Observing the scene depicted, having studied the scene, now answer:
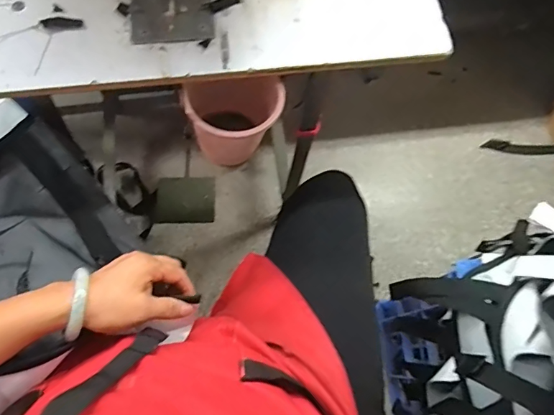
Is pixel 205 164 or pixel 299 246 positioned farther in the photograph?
pixel 205 164

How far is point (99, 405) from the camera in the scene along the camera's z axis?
1.058 ft

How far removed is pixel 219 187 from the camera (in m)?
1.125

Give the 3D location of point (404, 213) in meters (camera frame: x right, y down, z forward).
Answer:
(0.320, 0.013, 1.184)

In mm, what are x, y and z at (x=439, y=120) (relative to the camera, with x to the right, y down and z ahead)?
(466, -256, 1356)

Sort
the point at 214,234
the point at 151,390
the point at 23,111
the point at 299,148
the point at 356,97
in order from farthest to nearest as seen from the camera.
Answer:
the point at 356,97, the point at 214,234, the point at 299,148, the point at 23,111, the point at 151,390

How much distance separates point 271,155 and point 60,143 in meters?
0.614

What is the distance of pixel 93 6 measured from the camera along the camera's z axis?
47.4 centimetres

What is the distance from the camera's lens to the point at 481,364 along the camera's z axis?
454mm

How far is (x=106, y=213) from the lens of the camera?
571 millimetres

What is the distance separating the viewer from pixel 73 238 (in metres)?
0.547

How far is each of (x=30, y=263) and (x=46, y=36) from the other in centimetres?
26.0

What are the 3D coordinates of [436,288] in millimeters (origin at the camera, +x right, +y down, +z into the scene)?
(205, 106, 618)

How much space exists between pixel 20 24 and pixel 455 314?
0.662m

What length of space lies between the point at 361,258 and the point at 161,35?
1.198 ft

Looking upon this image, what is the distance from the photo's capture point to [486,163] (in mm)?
1244

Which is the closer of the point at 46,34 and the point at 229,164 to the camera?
the point at 46,34

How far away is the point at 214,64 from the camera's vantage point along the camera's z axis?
469mm

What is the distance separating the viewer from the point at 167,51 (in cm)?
47.1

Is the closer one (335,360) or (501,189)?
(335,360)

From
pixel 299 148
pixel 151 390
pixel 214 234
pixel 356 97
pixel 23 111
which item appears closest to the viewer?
pixel 151 390

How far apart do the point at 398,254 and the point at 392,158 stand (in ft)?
0.858

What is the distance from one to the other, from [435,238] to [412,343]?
1.093 feet
